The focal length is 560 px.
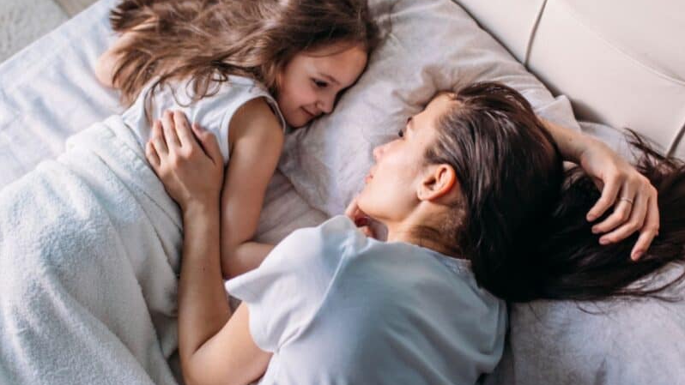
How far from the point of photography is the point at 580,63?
86 cm

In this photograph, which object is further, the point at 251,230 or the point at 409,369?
the point at 251,230

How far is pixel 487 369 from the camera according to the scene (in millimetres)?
731

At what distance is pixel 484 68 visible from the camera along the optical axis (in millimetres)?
935

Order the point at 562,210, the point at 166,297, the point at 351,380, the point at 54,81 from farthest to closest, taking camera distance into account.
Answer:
the point at 54,81, the point at 166,297, the point at 562,210, the point at 351,380

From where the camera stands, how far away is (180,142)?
95 centimetres

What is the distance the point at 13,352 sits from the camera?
2.49 feet

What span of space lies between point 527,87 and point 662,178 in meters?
0.26

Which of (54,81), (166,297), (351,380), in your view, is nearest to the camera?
(351,380)

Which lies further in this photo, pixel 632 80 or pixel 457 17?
pixel 457 17

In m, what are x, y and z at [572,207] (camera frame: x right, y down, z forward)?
(0.30, 0.02, 0.73)

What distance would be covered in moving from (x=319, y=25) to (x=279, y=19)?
0.08 meters

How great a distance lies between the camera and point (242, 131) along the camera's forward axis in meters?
0.99

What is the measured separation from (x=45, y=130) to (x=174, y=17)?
34 centimetres

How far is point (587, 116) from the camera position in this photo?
2.99ft

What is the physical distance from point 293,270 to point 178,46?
63 cm

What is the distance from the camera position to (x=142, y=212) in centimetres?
87

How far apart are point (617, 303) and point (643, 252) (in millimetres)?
71

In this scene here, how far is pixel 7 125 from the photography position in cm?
109

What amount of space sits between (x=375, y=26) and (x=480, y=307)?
1.85 feet

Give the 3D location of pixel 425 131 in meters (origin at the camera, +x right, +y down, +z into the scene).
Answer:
(0.12, -0.09, 0.78)

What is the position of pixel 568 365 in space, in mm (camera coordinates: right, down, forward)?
(279, 214, 690)
